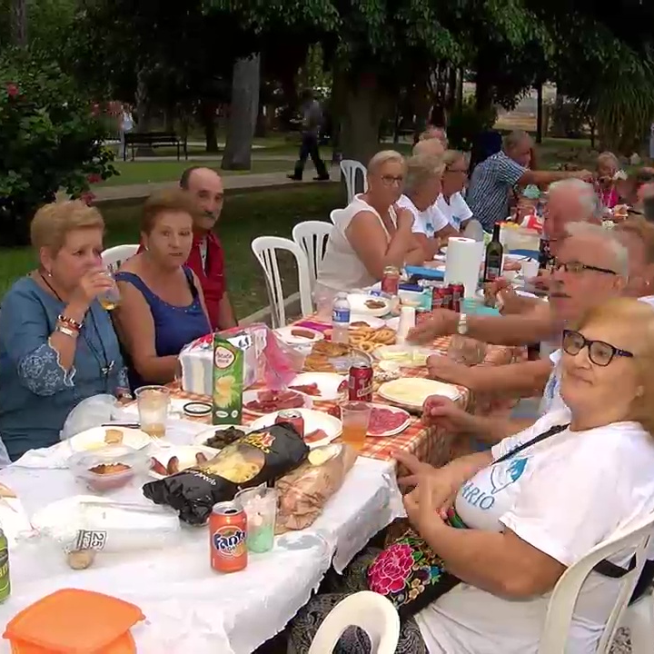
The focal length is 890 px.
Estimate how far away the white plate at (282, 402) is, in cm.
276.0
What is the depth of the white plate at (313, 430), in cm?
245.5
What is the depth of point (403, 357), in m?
3.281
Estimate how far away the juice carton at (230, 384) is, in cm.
249.2
